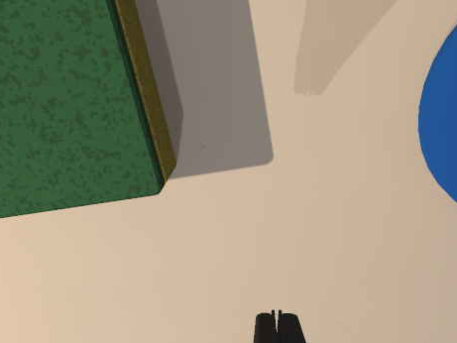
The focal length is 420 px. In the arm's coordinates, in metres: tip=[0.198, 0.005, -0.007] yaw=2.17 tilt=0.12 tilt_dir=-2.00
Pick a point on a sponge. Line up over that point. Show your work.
Sponge: pixel (40, 105)
Where the gripper would land: (273, 208)
Gap right in the picture ≈ -0.077 m
Gap up in the picture ≈ 0.047 m
Picture right, in the arm's axes = (cos(yaw), sin(yaw)) = (cos(2.17), sin(2.17)) = (-0.564, 0.826)
Picture up, in the arm's axes = (-sin(yaw), cos(yaw)) = (-0.826, -0.564)
Move = gap right × picture right + gap up × picture up = -0.077 × (-0.564, 0.826) + 0.047 × (-0.826, -0.564) = (0.005, -0.090) m
New position = tip + move = (0.198, 0.005) + (0.005, -0.090) = (0.203, -0.085) m
Distance to move = √(0.005² + (-0.090)²) = 0.090 m
Already lined up (within 0.02 m)? 0.090 ≥ 0.02, so no
